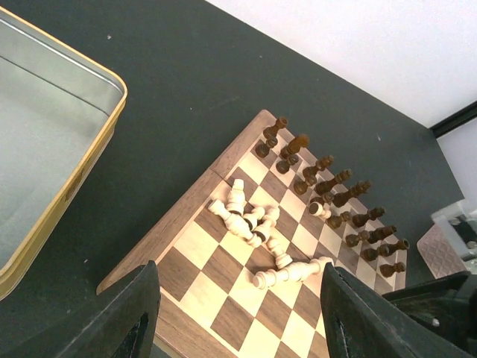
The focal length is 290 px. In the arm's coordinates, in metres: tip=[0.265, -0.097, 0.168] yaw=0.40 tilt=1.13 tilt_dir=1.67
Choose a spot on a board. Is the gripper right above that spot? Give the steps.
Board: at (227, 317)
Spot straight below the gripper: (122, 332)
Error right in the image ≈ 0.073 m
Error up in the image ≈ 0.015 m
Image right, in the arm's axes = (cos(yaw), sin(yaw)) = (cos(0.40), sin(0.40)) = (0.921, 0.389)
Image up, in the arm's axes = (-sin(yaw), cos(yaw)) = (-0.389, 0.921)
Move = error right * image right + error up * image up = 0.073 * (0.921, 0.389) + 0.015 * (-0.389, 0.921) = (0.061, 0.042) m
Goal = tip + move = (0.265, -0.097) + (0.061, 0.042) = (0.326, -0.055) m
Length of the move = sqrt(0.061^2 + 0.042^2) = 0.074 m
Lined up (within 0.02 m)? 0.074 >= 0.02, so no
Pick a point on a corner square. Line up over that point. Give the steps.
Corner square: at (234, 333)
Spot straight below the gripper: (122, 332)
Error right in the image ≈ 0.080 m
Error up in the image ≈ 0.003 m
Image right, in the arm's axes = (cos(yaw), sin(yaw)) = (cos(0.40), sin(0.40)) = (0.921, 0.389)
Image up, in the arm's axes = (-sin(yaw), cos(yaw)) = (-0.389, 0.921)
Move = error right * image right + error up * image up = 0.080 * (0.921, 0.389) + 0.003 * (-0.389, 0.921) = (0.073, 0.034) m
Goal = tip + move = (0.265, -0.097) + (0.073, 0.034) = (0.338, -0.063) m
Length of the move = sqrt(0.073^2 + 0.034^2) = 0.081 m
Lined up to begin with (within 0.02 m)? 0.081 >= 0.02, so no
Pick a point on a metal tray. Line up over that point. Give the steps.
Metal tray: at (62, 101)
Spot straight below the gripper: (122, 332)
Error right in the image ≈ -0.097 m
Error up in the image ≈ 0.178 m
Image right, in the arm's axes = (cos(yaw), sin(yaw)) = (cos(0.40), sin(0.40)) = (0.921, 0.389)
Image up, in the arm's axes = (-sin(yaw), cos(yaw)) = (-0.389, 0.921)
Move = error right * image right + error up * image up = -0.097 * (0.921, 0.389) + 0.178 * (-0.389, 0.921) = (-0.159, 0.126) m
Goal = tip + move = (0.265, -0.097) + (-0.159, 0.126) = (0.106, 0.029) m
Length of the move = sqrt((-0.159)^2 + 0.126^2) = 0.203 m
Lined up to begin with (within 0.02 m)? 0.203 >= 0.02, so no
